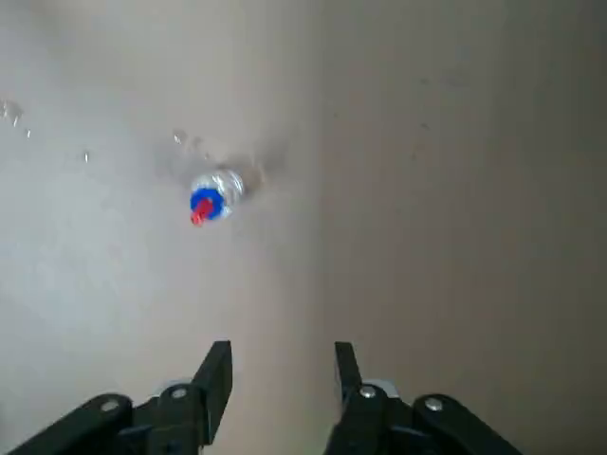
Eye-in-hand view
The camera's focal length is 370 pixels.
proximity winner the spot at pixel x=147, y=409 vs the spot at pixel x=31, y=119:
the spot at pixel x=147, y=409
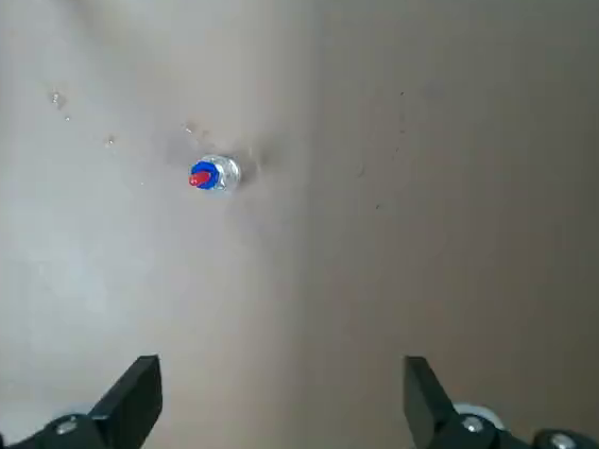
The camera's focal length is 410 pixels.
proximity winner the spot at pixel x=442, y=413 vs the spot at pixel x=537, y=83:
the spot at pixel x=442, y=413
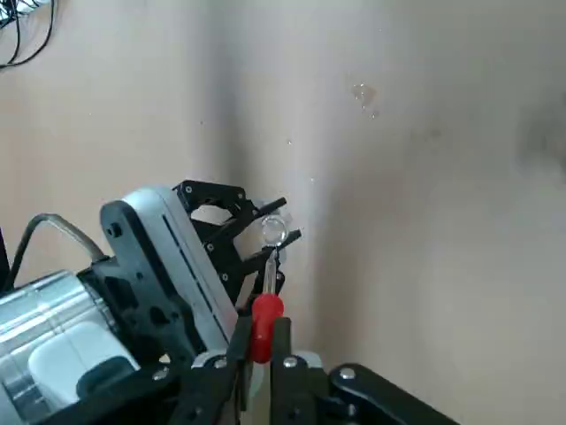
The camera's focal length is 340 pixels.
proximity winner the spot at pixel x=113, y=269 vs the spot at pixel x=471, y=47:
the spot at pixel x=113, y=269
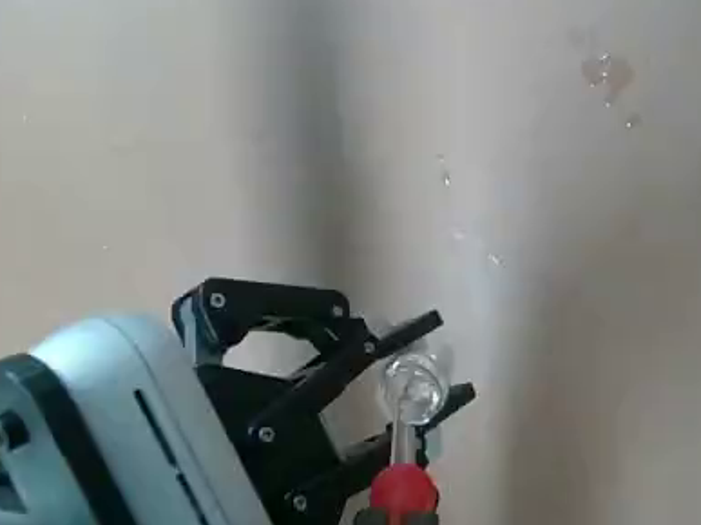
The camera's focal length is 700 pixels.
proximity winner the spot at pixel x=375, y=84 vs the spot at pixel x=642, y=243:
the spot at pixel x=642, y=243
